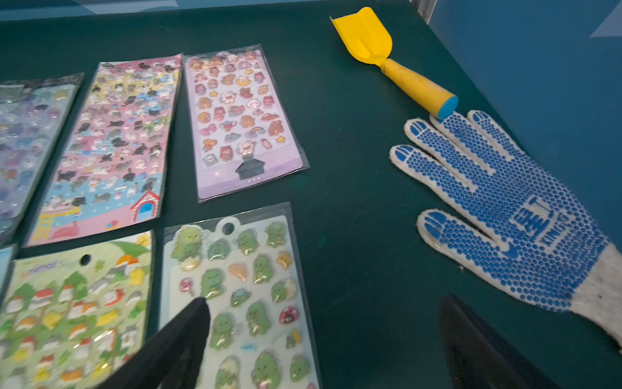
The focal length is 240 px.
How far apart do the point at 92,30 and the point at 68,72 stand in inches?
3.58

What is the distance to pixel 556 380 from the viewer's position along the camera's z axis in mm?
164

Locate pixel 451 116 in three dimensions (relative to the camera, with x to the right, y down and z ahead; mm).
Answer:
(157, -82, 264)

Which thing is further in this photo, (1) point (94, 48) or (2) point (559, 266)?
(1) point (94, 48)

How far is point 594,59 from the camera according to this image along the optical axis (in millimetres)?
221

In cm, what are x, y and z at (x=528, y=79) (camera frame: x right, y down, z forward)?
(26.0, -12.8, 27.6)

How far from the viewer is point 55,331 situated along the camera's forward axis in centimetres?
17.1

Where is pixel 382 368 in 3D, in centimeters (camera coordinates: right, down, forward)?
(4.7, 10.6, 16.6)

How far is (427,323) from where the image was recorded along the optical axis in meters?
0.18

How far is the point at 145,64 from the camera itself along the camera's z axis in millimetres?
304

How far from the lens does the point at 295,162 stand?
0.24m

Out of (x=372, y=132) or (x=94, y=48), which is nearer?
(x=372, y=132)

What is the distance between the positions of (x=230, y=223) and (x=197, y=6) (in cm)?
36.0

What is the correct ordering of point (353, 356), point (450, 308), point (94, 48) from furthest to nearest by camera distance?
point (94, 48)
point (353, 356)
point (450, 308)

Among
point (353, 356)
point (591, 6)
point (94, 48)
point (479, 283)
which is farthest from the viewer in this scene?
point (94, 48)

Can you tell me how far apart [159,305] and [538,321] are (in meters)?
0.27

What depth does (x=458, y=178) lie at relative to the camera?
234 millimetres

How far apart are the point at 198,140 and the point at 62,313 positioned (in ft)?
0.52

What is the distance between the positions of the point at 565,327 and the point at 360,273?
0.15 metres

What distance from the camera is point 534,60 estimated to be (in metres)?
0.27

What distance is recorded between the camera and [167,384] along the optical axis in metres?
0.09

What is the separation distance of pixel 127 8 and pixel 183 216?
351mm

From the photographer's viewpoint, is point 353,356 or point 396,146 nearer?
point 353,356
